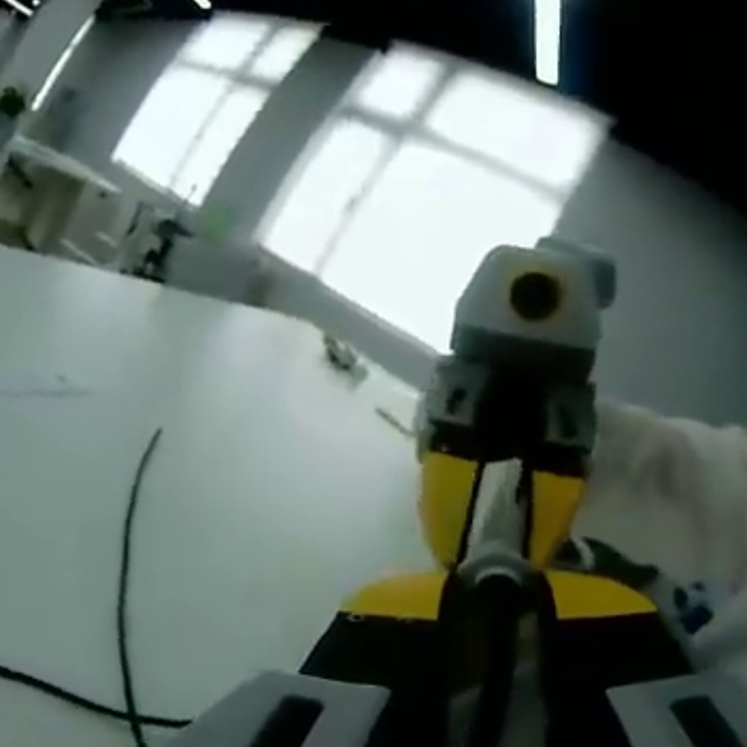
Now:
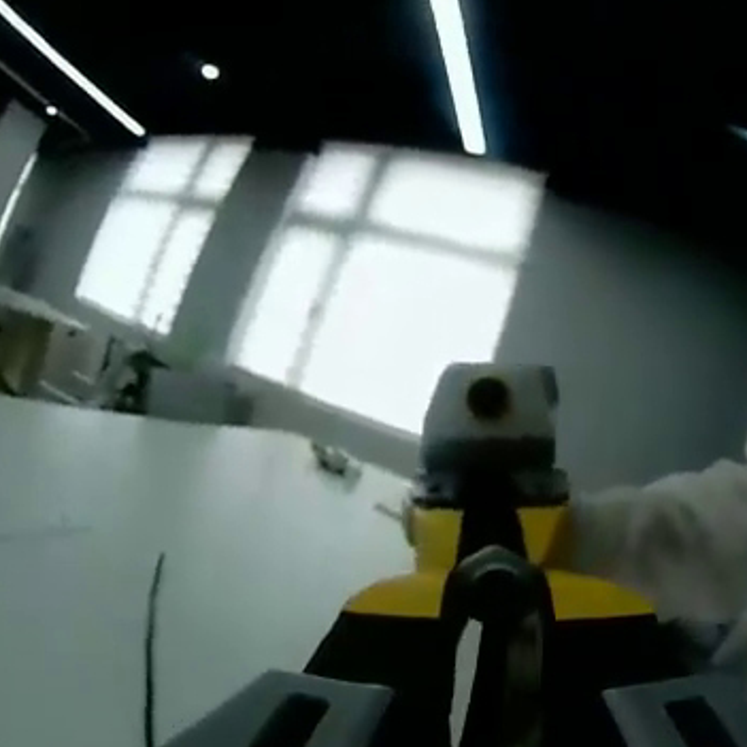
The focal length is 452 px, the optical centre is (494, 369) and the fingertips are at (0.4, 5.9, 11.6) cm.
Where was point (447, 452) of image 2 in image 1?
[481, 344]
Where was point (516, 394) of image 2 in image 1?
[566, 293]
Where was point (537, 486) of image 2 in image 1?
[563, 421]
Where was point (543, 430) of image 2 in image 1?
[586, 341]
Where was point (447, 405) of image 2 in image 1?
[488, 294]
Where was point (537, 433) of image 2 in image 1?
[579, 343]
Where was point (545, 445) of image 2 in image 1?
[584, 355]
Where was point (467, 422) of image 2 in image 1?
[507, 315]
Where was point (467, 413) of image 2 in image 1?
[508, 306]
